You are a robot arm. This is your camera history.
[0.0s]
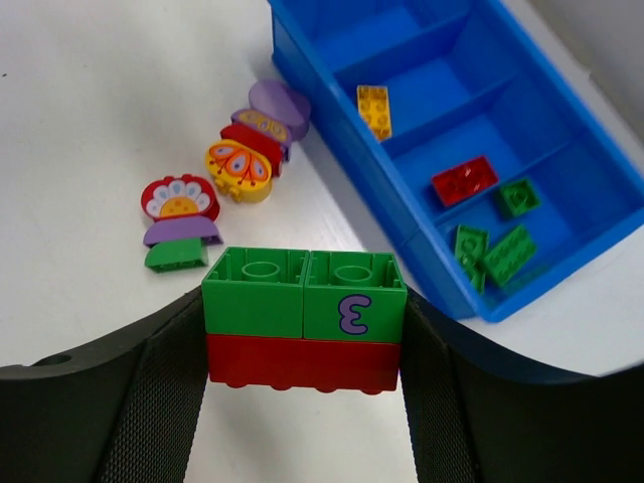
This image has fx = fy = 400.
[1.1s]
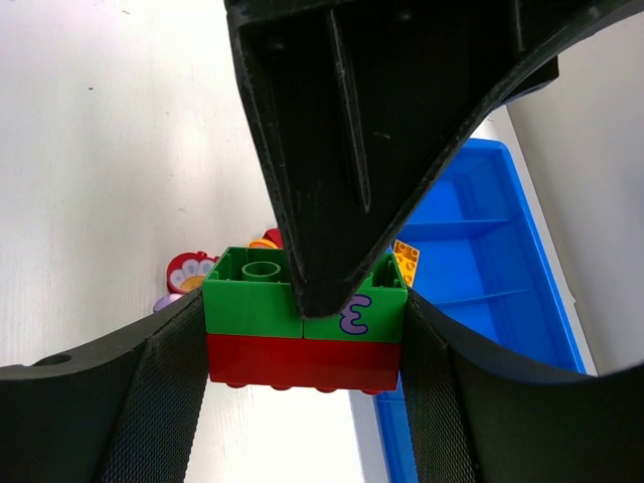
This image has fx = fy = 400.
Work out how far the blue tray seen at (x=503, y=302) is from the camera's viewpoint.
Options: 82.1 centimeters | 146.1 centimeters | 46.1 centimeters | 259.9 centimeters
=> 46.1 centimeters
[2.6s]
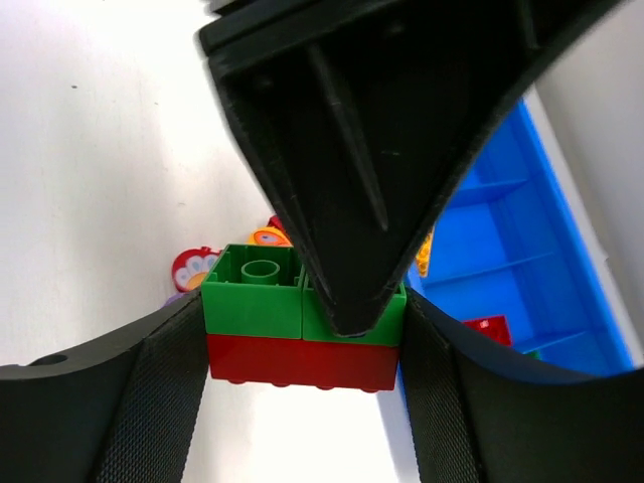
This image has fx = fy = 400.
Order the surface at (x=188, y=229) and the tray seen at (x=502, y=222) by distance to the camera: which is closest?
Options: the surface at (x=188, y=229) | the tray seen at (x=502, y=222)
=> the surface at (x=188, y=229)
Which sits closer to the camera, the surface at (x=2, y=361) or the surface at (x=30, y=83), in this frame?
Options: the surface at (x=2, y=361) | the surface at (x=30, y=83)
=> the surface at (x=2, y=361)
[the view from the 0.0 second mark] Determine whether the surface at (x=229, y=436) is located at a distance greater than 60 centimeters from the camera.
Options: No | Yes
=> No
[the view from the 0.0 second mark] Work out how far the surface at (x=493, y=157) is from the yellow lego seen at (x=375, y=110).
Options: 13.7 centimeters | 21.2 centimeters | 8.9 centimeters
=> 13.7 centimeters
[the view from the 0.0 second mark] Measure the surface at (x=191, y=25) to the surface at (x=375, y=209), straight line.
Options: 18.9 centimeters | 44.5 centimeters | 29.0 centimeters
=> 29.0 centimeters
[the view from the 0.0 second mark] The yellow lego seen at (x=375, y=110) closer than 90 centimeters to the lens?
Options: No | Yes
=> Yes
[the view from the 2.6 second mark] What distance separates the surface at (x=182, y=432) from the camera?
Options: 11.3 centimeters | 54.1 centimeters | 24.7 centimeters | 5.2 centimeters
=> 11.3 centimeters
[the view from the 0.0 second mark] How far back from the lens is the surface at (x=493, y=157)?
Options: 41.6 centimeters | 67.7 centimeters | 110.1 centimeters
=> 41.6 centimeters
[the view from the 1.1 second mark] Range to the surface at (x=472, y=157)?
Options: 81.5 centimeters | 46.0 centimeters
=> 46.0 centimeters
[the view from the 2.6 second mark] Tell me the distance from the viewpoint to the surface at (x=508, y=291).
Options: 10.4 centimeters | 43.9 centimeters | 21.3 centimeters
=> 43.9 centimeters
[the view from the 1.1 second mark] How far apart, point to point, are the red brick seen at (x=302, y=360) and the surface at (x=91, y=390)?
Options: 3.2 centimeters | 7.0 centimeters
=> 7.0 centimeters
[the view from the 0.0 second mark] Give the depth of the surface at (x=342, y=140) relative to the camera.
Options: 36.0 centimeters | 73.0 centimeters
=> 36.0 centimeters
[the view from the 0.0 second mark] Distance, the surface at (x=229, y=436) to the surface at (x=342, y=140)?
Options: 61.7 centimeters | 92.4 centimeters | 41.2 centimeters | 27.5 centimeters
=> 27.5 centimeters
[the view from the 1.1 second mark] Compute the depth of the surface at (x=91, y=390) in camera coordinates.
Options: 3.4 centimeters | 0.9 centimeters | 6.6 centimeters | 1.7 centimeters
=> 6.6 centimeters
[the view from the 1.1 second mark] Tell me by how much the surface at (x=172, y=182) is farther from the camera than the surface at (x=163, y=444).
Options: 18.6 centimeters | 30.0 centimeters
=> 30.0 centimeters
